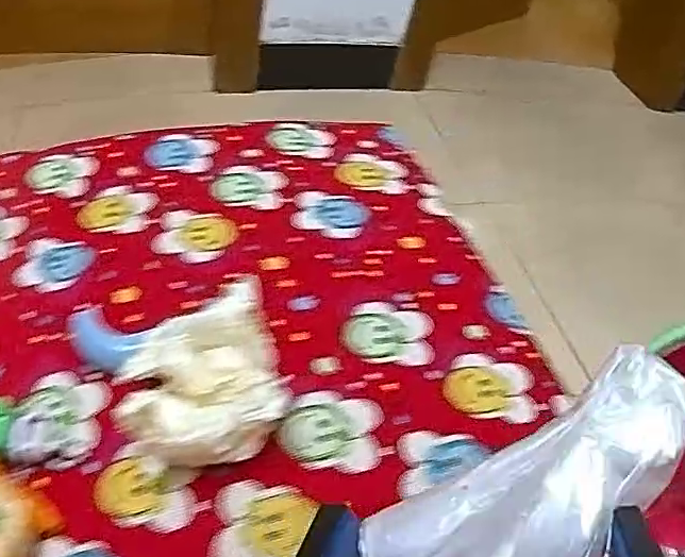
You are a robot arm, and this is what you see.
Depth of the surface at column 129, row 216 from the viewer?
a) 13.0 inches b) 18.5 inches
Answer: a
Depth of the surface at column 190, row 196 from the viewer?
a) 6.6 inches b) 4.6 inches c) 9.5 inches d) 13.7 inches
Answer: d
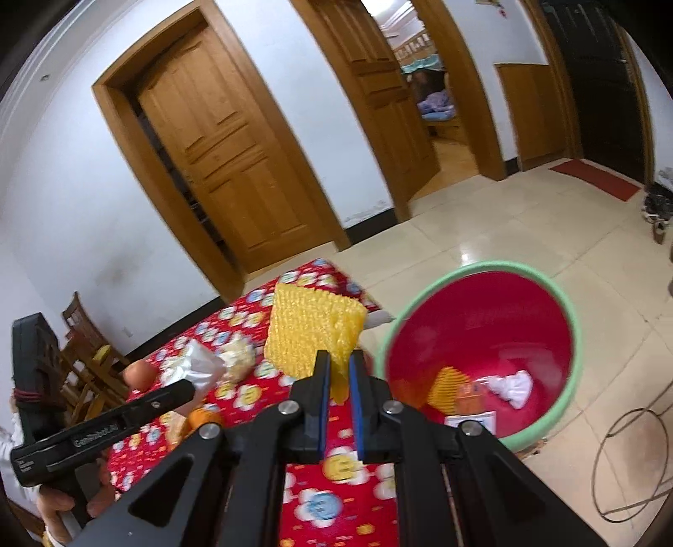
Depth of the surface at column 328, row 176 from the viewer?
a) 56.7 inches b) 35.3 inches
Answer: a
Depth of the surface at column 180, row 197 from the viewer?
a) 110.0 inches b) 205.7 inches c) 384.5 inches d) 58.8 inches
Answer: d
